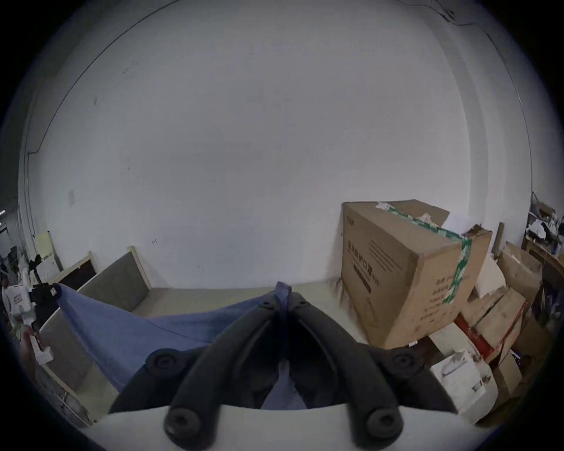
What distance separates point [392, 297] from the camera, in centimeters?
43.8
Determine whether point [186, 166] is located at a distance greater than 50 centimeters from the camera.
Yes.
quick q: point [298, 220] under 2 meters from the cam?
Yes.
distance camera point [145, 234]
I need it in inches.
36.7
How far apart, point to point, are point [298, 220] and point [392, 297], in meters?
0.617
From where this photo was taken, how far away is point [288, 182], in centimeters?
85.4
